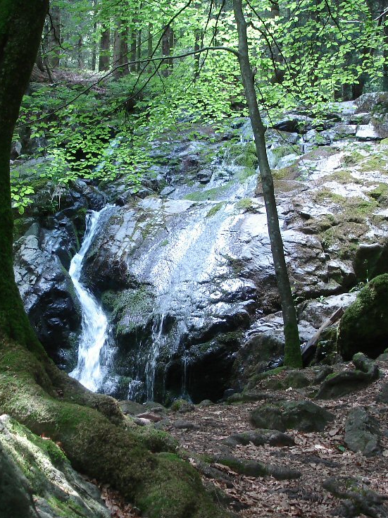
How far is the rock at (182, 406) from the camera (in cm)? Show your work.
Opposite edges: (171, 404), (194, 408)
True size: about 35.7 cm
Size in the image = sqrt((194 - 171)^2 + (408 - 404)^2) = 23 px
Focal length: about 510 px
Depth = focal length * true size / size in the image = 510 * 35.7 / 23 = 791.6 cm
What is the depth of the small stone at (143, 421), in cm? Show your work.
Opposite edges: (133, 420), (151, 422)
True size: about 19.9 cm
Size in the image = sqrt((151 - 133)^2 + (422 - 420)^2) = 18 px
Depth = focal length * true size / size in the image = 510 * 19.9 / 18 = 563.8 cm
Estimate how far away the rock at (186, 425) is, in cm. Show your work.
Opposite edges: (173, 425), (198, 427)
True size: about 30.5 cm
Size in the image = sqrt((198 - 173)^2 + (427 - 425)^2) = 25 px
Depth = focal length * true size / size in the image = 510 * 30.5 / 25 = 622.2 cm
